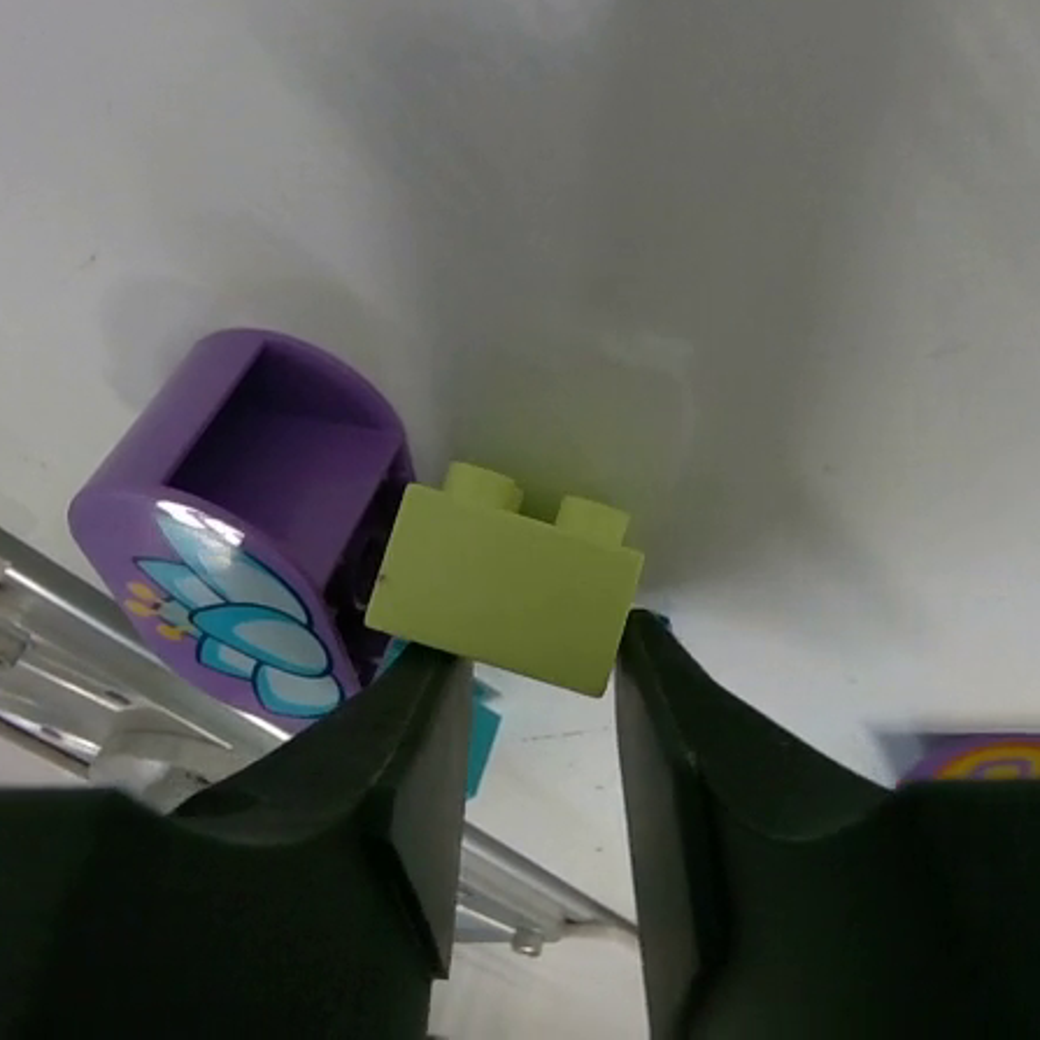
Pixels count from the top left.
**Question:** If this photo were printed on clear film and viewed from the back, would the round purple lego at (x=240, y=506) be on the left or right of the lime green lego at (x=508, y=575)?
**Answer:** Right

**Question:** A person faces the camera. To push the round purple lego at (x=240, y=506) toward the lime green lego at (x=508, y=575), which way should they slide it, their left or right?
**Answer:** Left

